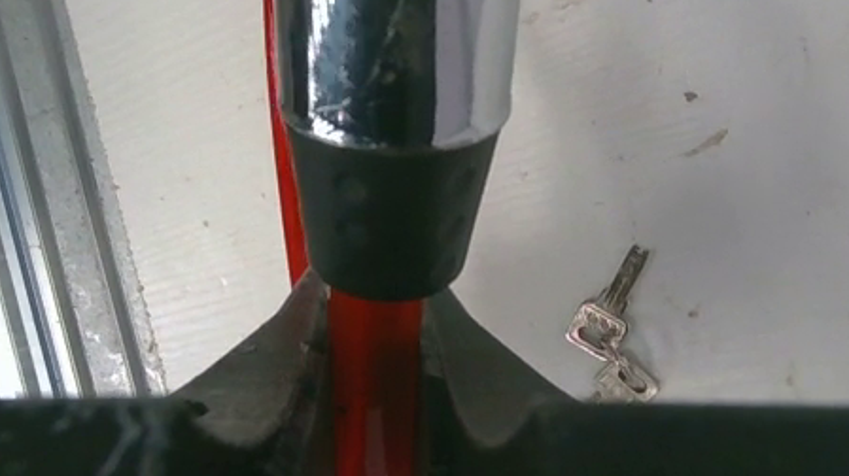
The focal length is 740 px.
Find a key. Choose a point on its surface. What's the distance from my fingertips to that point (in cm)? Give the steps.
Where the fingertips would meet: pixel (375, 271), depth ≈ 14.9 cm
Key: pixel (596, 329), depth ≈ 25.3 cm
Ahead = object depth - fingertip depth = 25.3 - 14.9 = 10.4 cm
Right of the fingertips ≈ 7.5 cm
Down from the fingertips ≈ 3.2 cm
Distance = √(ahead² + right² + down²) = √(10.4² + 7.5² + 3.2²) = 13.2 cm
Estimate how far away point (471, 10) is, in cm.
7.4
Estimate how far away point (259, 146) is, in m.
0.295
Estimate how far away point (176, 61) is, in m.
0.306
